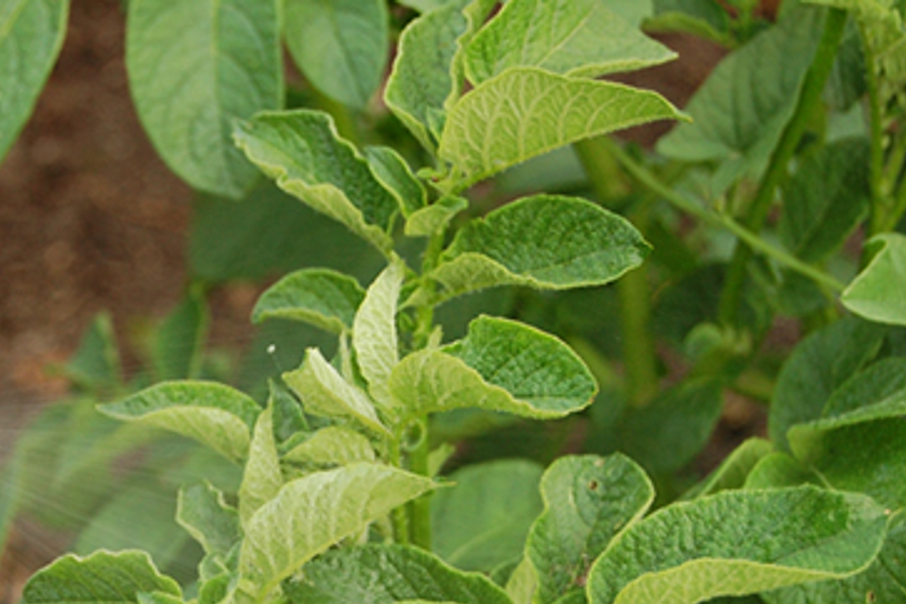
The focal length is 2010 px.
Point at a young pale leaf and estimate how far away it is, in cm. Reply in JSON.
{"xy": [735, 547], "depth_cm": 30.4}
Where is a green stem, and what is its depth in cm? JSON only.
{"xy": [727, 225], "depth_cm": 38.5}
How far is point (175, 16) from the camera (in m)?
0.399
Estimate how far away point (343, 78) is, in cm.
39.7
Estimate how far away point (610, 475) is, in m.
0.324
